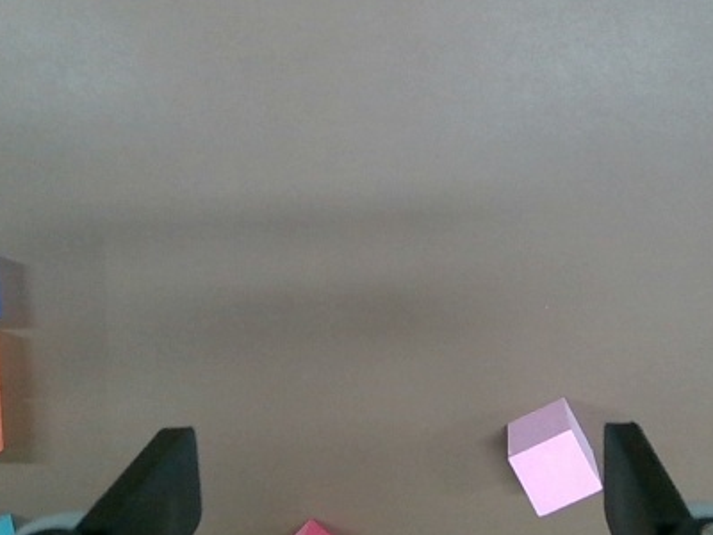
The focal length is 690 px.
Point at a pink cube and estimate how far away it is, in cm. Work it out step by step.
Location: (548, 448)
Opposite edges: (531, 414), (572, 501)
Size in pixels = sqrt((572 - 531)^2 + (501 - 414)^2) = 96 px
Real size ≈ 7.9 cm
Depth = focal length * real size / size in pixels = 690 * 7.9 / 96 = 56.8 cm
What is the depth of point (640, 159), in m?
0.608
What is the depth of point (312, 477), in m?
0.658
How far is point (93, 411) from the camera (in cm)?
66.5
